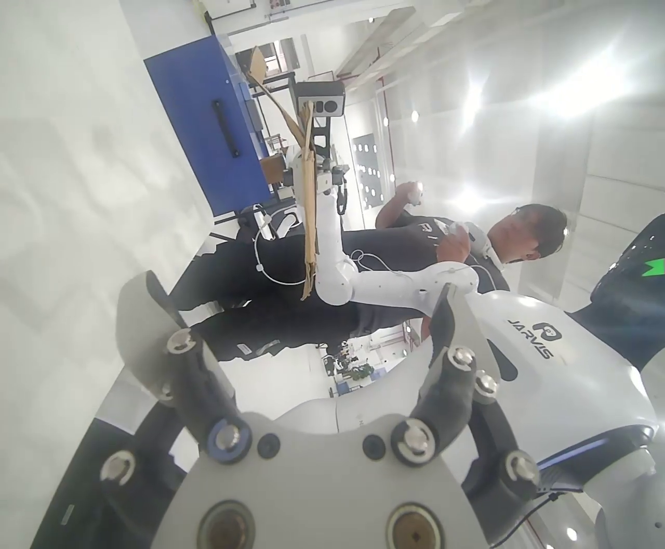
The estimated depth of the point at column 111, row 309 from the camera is 25 centimetres.
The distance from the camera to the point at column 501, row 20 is 360 centimetres.
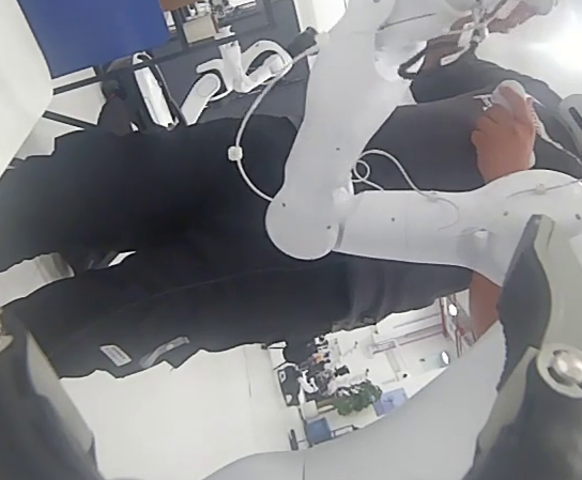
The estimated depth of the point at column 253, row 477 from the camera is 47 centimetres.
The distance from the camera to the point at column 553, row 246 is 11 centimetres.
